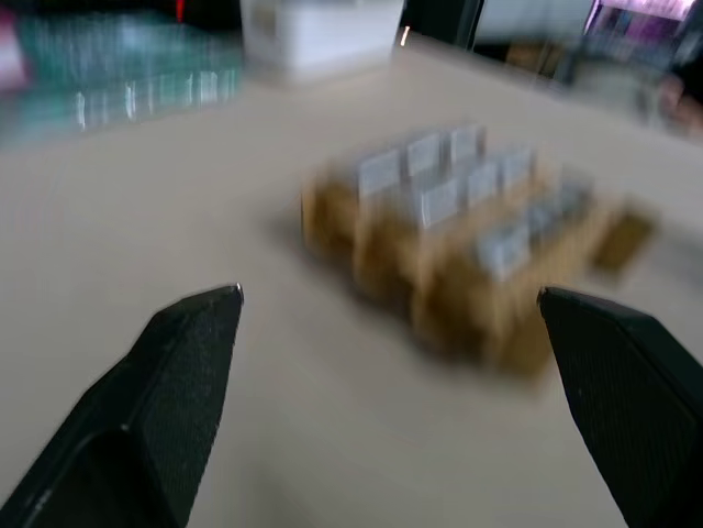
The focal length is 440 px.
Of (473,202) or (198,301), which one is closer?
(198,301)

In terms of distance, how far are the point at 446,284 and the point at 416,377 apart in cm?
4.9

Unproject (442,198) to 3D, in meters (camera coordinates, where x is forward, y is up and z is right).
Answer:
(0.245, 0.038, 0.051)

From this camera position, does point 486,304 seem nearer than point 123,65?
Yes

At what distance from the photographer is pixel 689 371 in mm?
63

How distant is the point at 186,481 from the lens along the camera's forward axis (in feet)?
0.231

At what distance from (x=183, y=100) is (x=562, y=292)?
16.29 inches

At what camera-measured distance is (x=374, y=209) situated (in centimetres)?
24.4

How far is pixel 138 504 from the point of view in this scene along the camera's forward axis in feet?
0.201

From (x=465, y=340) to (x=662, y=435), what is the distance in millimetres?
144

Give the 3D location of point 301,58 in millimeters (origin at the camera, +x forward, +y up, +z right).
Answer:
(517, 250, -59)

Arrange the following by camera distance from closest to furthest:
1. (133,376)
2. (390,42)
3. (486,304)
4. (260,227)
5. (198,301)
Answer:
(133,376) → (198,301) → (486,304) → (260,227) → (390,42)

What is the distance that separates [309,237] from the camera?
25.7cm

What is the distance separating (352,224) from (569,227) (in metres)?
0.129

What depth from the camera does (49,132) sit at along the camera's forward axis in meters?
0.323

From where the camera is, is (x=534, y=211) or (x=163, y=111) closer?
(x=534, y=211)

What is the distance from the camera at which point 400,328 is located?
0.690ft

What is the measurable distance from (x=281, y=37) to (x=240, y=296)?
0.485 metres

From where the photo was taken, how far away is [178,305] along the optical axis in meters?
0.081

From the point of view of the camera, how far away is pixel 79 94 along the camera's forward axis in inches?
13.36

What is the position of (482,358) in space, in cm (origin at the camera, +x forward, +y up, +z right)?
(20.1, -4.3, 6.1)

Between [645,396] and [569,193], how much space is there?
256 millimetres

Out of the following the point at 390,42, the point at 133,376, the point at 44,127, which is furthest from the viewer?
the point at 390,42
